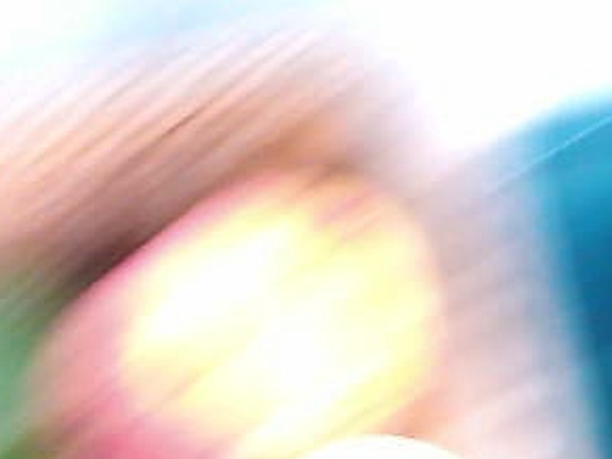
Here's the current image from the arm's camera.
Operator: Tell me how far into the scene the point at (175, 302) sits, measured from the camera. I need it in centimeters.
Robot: The point at (175, 302) is at a depth of 21.0 centimeters.
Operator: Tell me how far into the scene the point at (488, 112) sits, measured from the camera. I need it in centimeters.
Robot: The point at (488, 112) is at a depth of 30.9 centimeters.
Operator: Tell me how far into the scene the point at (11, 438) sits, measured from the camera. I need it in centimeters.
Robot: The point at (11, 438) is at a depth of 22.8 centimeters.
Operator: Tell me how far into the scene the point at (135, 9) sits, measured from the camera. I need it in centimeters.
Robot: The point at (135, 9) is at a depth of 31.4 centimeters.
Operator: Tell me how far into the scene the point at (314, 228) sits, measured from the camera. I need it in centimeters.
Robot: The point at (314, 228) is at a depth of 22.7 centimeters.
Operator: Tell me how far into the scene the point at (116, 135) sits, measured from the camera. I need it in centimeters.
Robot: The point at (116, 135) is at a depth of 24.1 centimeters.
